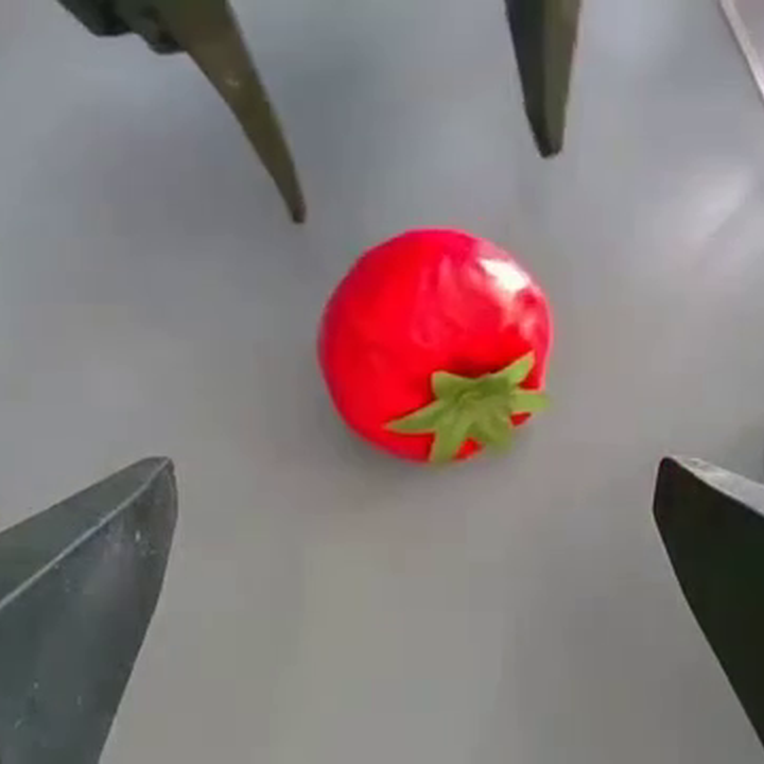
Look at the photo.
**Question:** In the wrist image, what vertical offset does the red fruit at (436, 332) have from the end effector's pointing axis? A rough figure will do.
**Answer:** In the gripper frame, the vertical correction needed to align with the red fruit at (436, 332) is 3 millimeters up.

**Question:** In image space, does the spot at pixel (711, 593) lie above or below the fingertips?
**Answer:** The spot at pixel (711, 593) appears below the fingertips in the photo.

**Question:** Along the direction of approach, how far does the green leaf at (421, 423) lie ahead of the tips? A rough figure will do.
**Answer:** Looking down the gripper's axis, the fingertips are behind the green leaf at (421, 423) by 80 millimeters.

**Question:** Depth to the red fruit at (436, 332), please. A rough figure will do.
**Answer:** From the lens, the red fruit at (436, 332) is about 186 millimeters away.

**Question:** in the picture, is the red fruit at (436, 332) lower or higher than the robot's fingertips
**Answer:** The red fruit at (436, 332) is higher in the picture.

